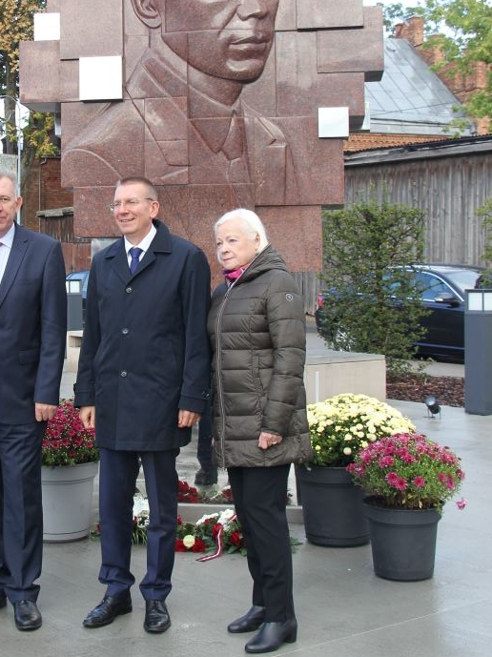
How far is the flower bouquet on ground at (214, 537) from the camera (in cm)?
599.6
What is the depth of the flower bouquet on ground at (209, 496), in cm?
663.3
